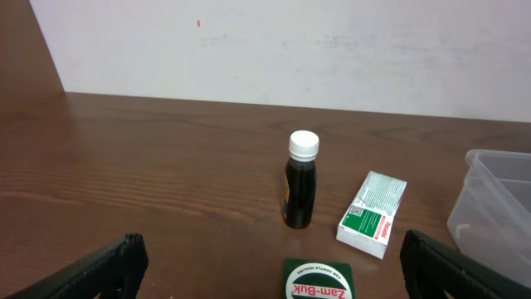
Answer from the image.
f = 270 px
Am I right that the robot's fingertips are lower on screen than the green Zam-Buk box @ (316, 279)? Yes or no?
no
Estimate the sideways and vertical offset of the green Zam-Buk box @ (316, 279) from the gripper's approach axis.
44mm right / 133mm down
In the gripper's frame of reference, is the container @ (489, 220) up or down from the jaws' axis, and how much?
98mm down
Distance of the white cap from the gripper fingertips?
181mm
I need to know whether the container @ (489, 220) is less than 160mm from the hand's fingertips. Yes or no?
no
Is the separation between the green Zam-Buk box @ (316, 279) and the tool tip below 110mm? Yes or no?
no
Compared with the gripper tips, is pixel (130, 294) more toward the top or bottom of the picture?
bottom
